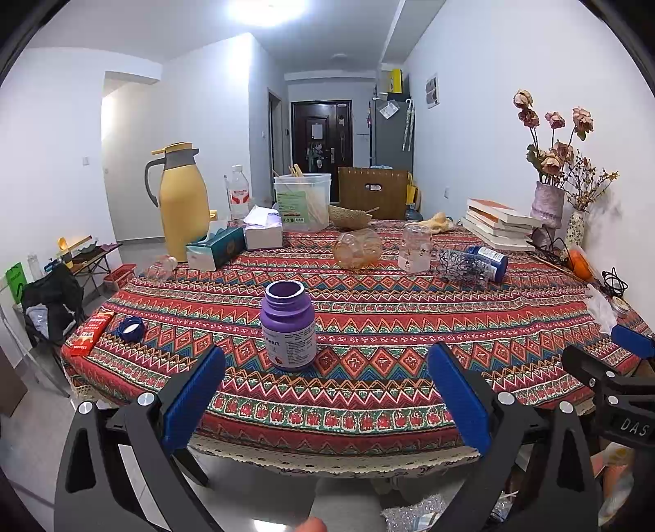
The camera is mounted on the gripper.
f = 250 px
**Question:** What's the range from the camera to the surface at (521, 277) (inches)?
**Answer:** 18.9 inches.

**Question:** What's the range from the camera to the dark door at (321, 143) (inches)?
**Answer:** 174.0 inches.

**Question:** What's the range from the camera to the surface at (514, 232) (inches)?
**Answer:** 25.2 inches.

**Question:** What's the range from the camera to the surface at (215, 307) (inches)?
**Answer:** 16.1 inches.

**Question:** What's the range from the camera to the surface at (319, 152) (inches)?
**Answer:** 177.2 inches.

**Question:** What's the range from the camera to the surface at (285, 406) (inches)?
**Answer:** 9.4 inches.

